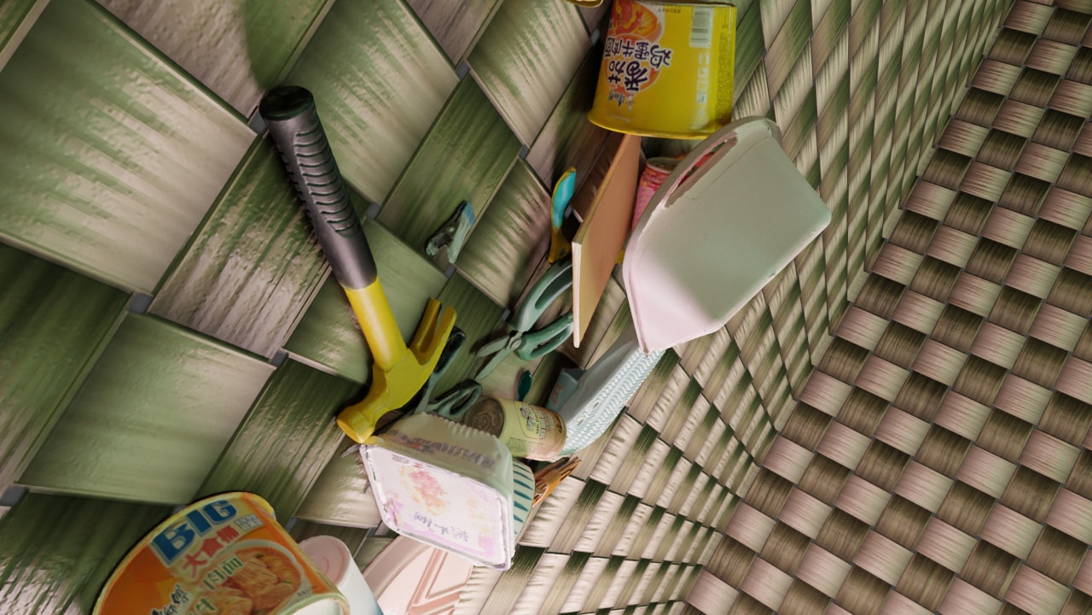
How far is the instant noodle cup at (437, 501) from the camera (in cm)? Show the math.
Opposite edges: (361, 459), (513, 459)
Real size: about 13.8 cm
Size in pixels = 513 - 361 = 152 px
Focal length: about 780 px
Distance = focal length * real size / size in pixels = 780 * 13.8 / 152 = 70.8 cm
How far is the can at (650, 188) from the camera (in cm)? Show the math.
Opposite edges: (682, 156), (632, 229)
Real size: about 10.0 cm
Size in pixels = sqrt((682 - 632)^2 + (229 - 156)^2) = 88 px
Distance = focal length * real size / size in pixels = 780 * 10.0 / 88 = 88.6 cm
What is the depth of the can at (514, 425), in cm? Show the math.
Opposite edges: (464, 415), (565, 442)
Real size: about 11.2 cm
Size in pixels = sqrt((565 - 464)^2 + (442 - 415)^2) = 105 px
Distance = focal length * real size / size in pixels = 780 * 11.2 / 105 = 83.2 cm
